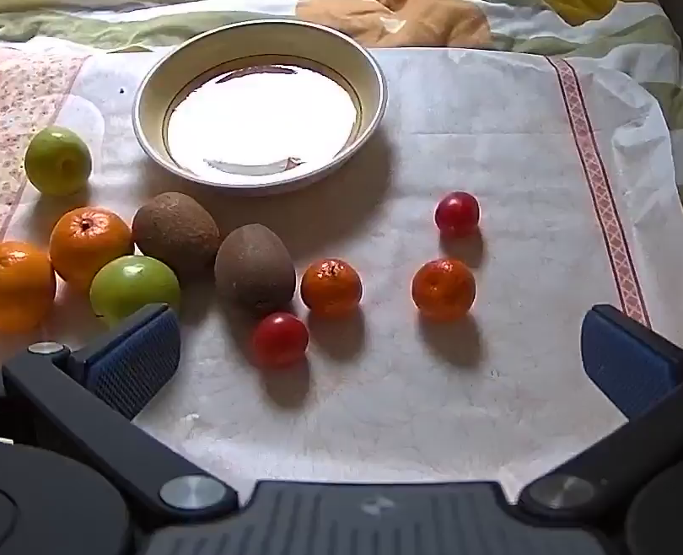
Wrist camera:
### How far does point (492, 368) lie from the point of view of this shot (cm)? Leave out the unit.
38.2

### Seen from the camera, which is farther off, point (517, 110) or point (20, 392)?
point (517, 110)

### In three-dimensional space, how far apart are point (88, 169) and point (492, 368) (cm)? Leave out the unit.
32.7

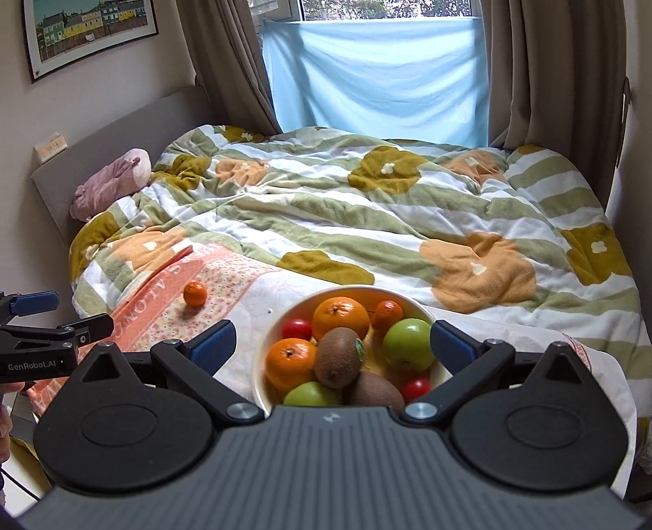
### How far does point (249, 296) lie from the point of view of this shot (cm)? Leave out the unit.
42.3

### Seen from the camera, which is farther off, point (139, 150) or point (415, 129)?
point (415, 129)

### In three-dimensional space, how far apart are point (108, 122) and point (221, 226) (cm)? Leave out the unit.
91.8

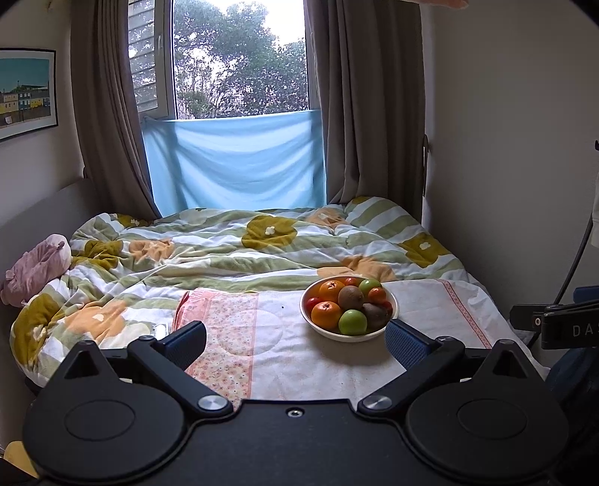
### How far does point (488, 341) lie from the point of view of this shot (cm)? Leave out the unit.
45.5

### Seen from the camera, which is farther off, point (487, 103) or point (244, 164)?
point (244, 164)

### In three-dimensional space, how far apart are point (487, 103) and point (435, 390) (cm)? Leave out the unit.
134.7

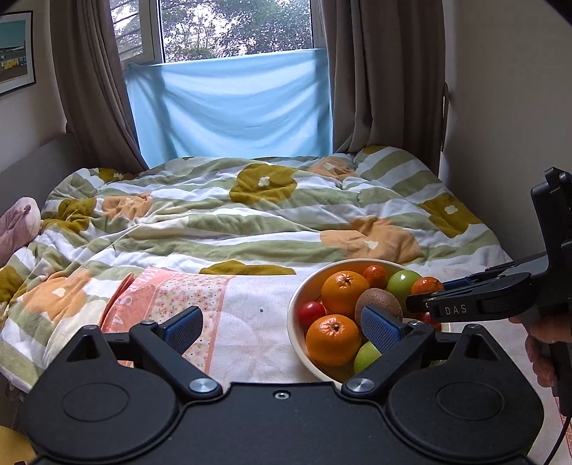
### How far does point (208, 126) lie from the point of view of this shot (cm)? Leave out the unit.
139.4

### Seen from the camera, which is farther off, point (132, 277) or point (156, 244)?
point (156, 244)

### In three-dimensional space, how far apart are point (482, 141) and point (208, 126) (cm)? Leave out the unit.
144.1

